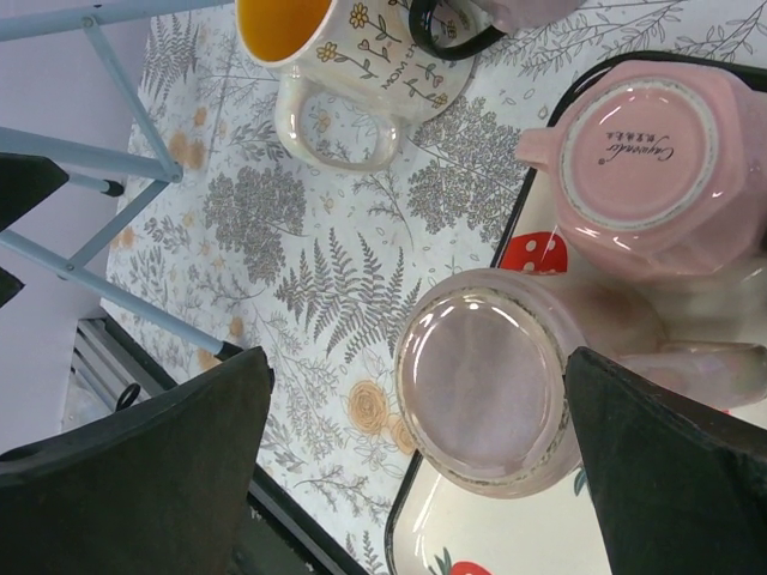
With two side-by-side cameras at this spot, which would have the smaller pixel offset between views: the handle at (300, 89) or the pink faceted mug at (663, 152)?
the handle

If sunlight bounced off a mirror at the handle at (300, 89) and landed on the pink faceted mug at (663, 152), which way in the frame would the reflected light travel, left or right?
right

If the camera image were flipped horizontally, on which side of the handle at (300, 89) would the pink faceted mug at (663, 152) appear, right or left?
left

If a sensor reports each object's distance from the lens in meters, which reading would be higher, the pink faceted mug at (663, 152) or the handle at (300, 89)?
the handle

